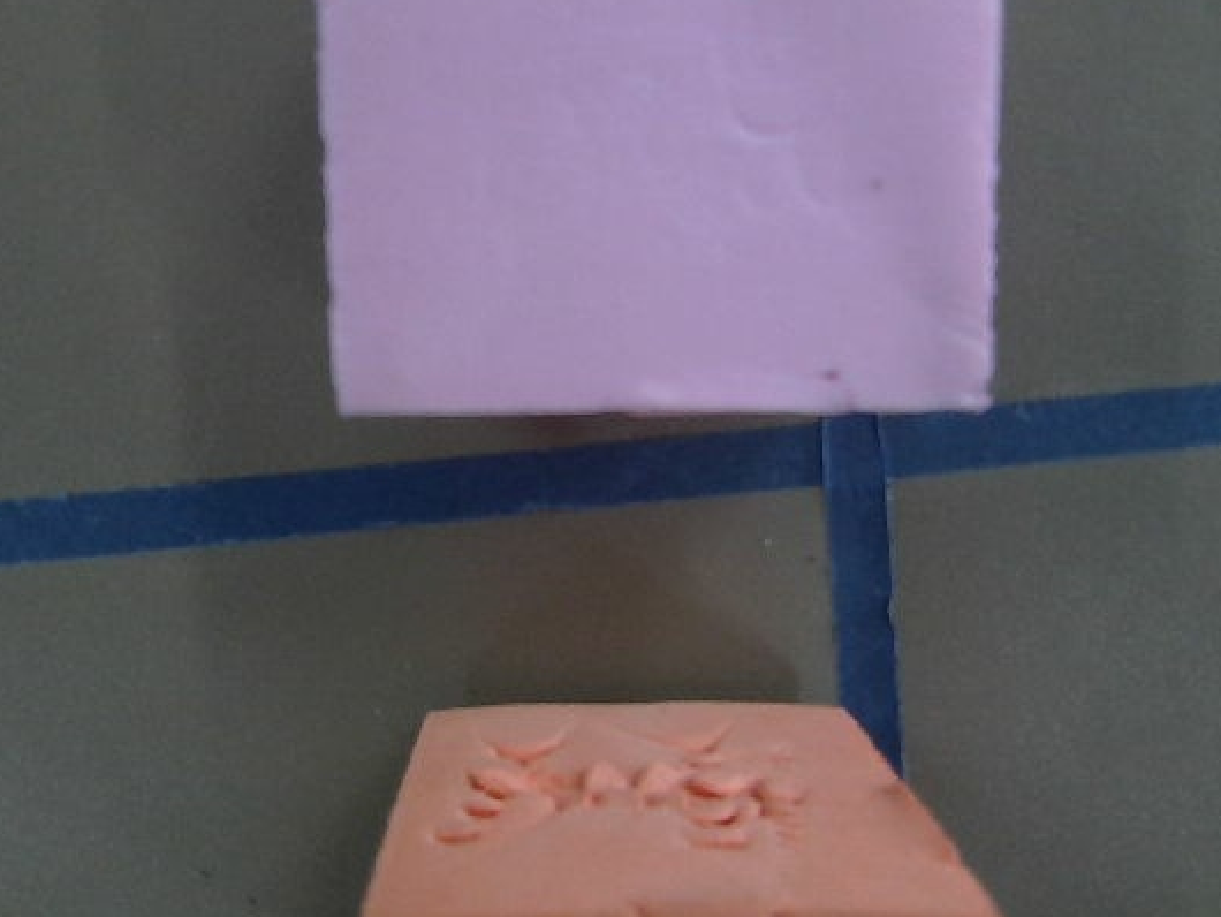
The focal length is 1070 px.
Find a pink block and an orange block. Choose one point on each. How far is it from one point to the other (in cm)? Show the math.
Pink block: at (657, 134), depth ≈ 9.9 cm
Orange block: at (680, 849), depth ≈ 11.3 cm
Difference across the image ≈ 7.2 cm
Depth difference = 11.3 - 9.9 = 1.4 cm
Distance = √(difference across the image² + depth difference²) = √(7.2² + 1.4²) = 7.3 cm
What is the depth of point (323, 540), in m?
0.162
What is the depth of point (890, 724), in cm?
17.0
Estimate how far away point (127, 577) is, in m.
0.161
